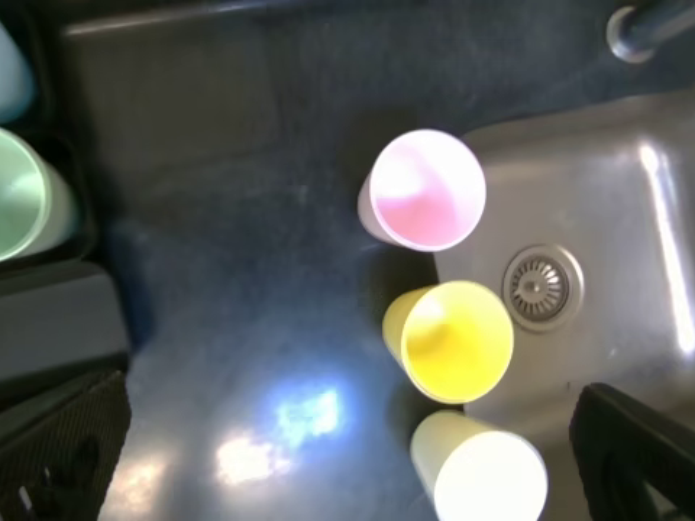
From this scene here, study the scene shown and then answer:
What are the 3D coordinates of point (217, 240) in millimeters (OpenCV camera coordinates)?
(-98, -15, 350)

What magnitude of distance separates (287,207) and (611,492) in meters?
0.307

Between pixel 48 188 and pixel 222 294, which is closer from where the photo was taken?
pixel 48 188

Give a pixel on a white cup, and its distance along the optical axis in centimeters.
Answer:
[488, 471], 30.0 centimeters

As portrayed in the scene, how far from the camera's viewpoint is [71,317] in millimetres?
323

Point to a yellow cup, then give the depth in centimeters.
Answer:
(455, 340), 34.6 centimeters

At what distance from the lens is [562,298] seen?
0.424 meters

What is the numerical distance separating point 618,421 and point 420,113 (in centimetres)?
34.6

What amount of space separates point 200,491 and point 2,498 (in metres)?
0.314

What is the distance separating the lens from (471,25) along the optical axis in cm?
40.5

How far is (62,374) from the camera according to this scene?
0.319m

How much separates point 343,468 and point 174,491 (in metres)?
0.129

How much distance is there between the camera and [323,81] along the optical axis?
0.372m

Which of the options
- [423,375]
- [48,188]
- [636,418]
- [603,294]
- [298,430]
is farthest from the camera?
[603,294]

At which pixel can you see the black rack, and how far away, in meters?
(3,326), 0.313 meters

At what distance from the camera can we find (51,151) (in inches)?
12.60

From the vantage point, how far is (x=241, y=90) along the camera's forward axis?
357 mm

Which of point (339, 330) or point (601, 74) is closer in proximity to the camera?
point (339, 330)

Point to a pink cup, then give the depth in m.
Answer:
(423, 191), 0.349 m

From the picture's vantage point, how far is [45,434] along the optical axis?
0.076m

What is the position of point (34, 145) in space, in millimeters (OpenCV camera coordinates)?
(-216, -79, 311)
